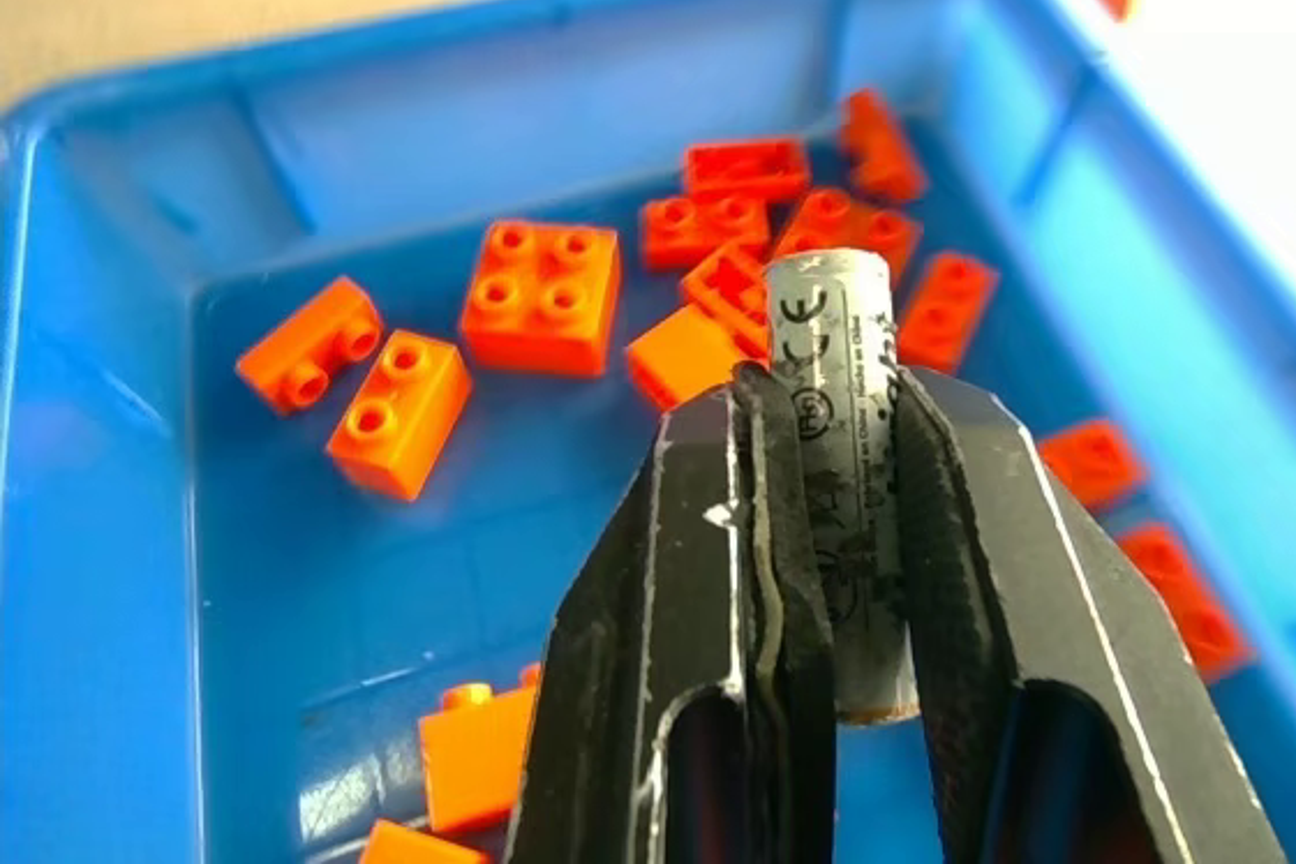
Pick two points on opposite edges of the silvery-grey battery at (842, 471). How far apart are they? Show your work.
Real size ≈ 4.6 cm
Edge pixels: (827, 253), (860, 720)
Apparent size = √((860 - 827)² + (720 - 253)²) = 468 px
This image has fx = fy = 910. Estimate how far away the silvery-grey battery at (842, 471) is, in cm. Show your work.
Distance from the camera = focal length × real size / apparent size = 910 × 4.6 / 468 = 8.9 cm
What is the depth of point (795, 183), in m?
0.234
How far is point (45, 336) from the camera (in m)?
0.163
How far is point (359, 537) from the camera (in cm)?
19.1
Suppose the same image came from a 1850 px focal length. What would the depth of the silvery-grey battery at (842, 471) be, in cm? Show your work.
Distance from the camera = focal length × real size / apparent size = 1850 × 4.6 / 468 = 18.2 cm
